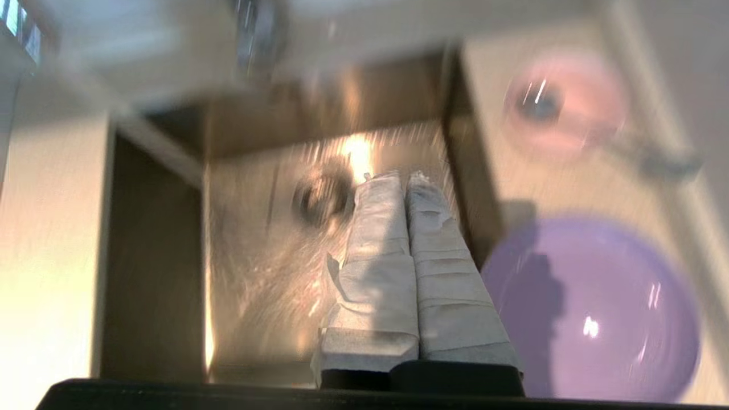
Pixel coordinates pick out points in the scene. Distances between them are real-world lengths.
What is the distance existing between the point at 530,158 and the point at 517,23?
19.5cm

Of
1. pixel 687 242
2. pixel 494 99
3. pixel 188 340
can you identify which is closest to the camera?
pixel 687 242

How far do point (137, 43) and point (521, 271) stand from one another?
0.595 m

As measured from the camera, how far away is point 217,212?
72.9cm

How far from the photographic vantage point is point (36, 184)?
1.717 feet

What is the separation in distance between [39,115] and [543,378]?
2.524 ft

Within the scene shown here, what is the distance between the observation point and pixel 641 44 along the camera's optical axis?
1.377 ft

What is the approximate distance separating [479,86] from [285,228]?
0.425 meters

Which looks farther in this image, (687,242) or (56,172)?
(56,172)

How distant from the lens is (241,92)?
0.523 meters

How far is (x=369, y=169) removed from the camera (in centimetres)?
70.6

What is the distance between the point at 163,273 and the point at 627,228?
0.639 metres

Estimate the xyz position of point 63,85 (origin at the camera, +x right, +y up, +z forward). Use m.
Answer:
(-0.469, 0.190, 0.565)

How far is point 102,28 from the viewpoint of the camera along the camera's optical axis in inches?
19.47

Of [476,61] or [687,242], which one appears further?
[476,61]

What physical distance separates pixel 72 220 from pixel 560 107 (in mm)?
659

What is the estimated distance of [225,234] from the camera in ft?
2.346

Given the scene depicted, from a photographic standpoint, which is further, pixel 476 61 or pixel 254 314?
pixel 254 314

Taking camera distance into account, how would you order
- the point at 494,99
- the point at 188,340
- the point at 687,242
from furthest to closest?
the point at 188,340 → the point at 494,99 → the point at 687,242

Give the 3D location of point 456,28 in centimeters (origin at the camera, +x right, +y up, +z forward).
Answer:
(12.4, 24.6, 50.3)

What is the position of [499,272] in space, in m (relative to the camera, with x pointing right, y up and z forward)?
(0.143, -0.070, 0.394)

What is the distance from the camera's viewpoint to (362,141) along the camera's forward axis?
0.712 m

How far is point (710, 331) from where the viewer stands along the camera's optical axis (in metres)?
0.334
